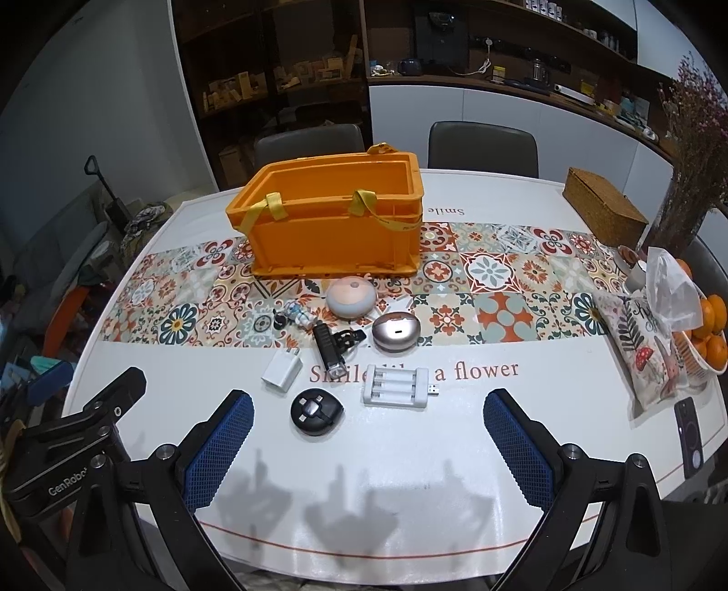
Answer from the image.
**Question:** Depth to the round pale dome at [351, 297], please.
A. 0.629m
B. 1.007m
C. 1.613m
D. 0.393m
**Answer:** D

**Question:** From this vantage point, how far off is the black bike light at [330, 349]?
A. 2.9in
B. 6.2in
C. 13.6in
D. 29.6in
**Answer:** C

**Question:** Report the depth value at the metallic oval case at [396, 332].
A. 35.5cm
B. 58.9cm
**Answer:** A

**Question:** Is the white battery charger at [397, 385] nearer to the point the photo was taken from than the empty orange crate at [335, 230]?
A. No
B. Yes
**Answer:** B

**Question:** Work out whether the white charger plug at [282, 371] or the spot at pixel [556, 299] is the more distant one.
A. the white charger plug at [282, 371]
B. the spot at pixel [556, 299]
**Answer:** B

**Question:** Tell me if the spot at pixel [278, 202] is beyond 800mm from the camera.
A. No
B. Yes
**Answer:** A

